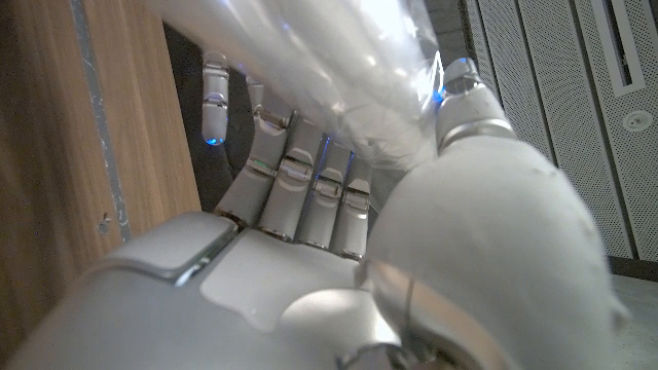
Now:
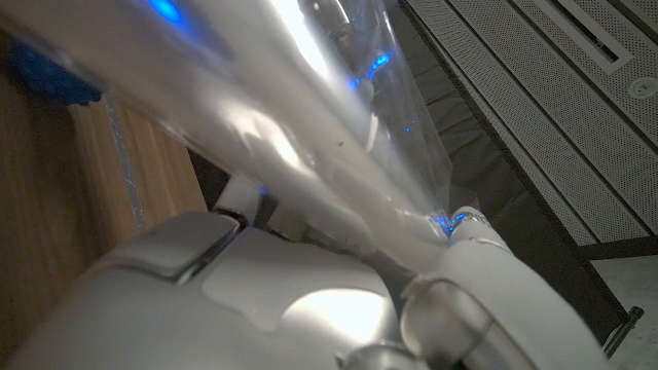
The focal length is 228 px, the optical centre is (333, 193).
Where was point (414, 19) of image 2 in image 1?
out of view
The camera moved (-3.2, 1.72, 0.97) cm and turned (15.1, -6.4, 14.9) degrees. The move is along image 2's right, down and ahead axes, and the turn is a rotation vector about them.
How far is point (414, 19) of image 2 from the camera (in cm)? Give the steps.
Same point in image 1: out of view, so can't triangulate
Depth ≈ 82.1 cm
